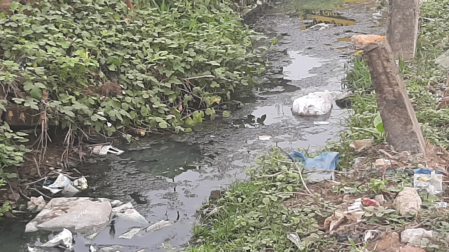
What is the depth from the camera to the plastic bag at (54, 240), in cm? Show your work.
Opposite edges: (40, 243), (73, 247)
Actual span across the line of sight ~ 14.0 cm
Apparent span = sqrt((73 - 40)**2 + (247 - 243)**2) = 33 px
Focal length ~ 940 px
Distance from the camera = focal length * actual span / apparent span = 940 * 14.0 / 33 = 398.8 cm
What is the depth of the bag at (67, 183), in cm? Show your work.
Opposite edges: (45, 184), (87, 188)
Actual span across the line of sight ~ 20.6 cm
Apparent span = sqrt((87 - 45)**2 + (188 - 184)**2) = 42 px
Distance from the camera = focal length * actual span / apparent span = 940 * 20.6 / 42 = 461.0 cm
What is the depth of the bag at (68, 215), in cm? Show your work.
Opposite edges: (35, 215), (110, 219)
Actual span across the line of sight ~ 33.4 cm
Apparent span = sqrt((110 - 35)**2 + (219 - 215)**2) = 75 px
Distance from the camera = focal length * actual span / apparent span = 940 * 33.4 / 75 = 418.6 cm
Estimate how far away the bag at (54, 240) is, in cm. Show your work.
Opposite edges: (40, 243), (73, 247)
Actual span across the line of sight ~ 13.9 cm
Apparent span = sqrt((73 - 40)**2 + (247 - 243)**2) = 33 px
Distance from the camera = focal length * actual span / apparent span = 940 * 13.9 / 33 = 395.9 cm
